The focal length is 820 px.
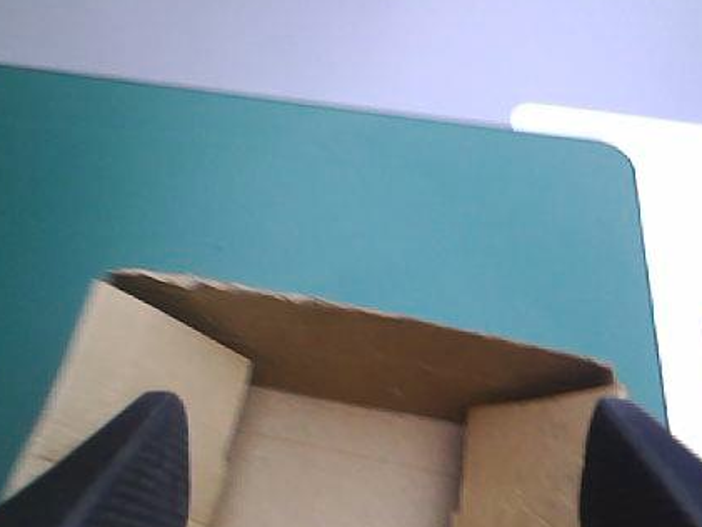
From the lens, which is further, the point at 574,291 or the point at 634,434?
the point at 574,291

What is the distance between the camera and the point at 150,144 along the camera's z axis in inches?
23.71

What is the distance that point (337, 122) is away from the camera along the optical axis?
62.0 centimetres

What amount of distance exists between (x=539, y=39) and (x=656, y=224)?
191 millimetres

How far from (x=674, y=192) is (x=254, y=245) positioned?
0.309 meters

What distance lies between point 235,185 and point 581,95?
11.08 inches

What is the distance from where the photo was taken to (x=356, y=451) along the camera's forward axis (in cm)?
47.2

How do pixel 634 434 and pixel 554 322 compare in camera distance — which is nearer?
pixel 634 434

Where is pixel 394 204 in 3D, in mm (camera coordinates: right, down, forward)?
(31, -42, 587)

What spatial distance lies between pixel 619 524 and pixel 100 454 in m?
0.065

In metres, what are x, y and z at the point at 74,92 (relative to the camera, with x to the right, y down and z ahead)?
(-0.206, -0.128, 0.621)

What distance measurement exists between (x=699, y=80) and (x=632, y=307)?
225 mm

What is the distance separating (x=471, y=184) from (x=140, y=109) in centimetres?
25.1

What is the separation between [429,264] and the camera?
1.850 feet

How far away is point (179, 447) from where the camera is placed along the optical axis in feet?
0.384

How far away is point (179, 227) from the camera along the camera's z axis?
570mm

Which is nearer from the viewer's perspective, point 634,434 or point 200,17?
point 634,434

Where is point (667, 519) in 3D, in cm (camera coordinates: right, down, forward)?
(3.5, 2.8, 9.1)

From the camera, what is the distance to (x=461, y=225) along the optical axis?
580 mm

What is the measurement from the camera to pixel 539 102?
64.0 centimetres

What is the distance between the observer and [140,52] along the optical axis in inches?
25.52
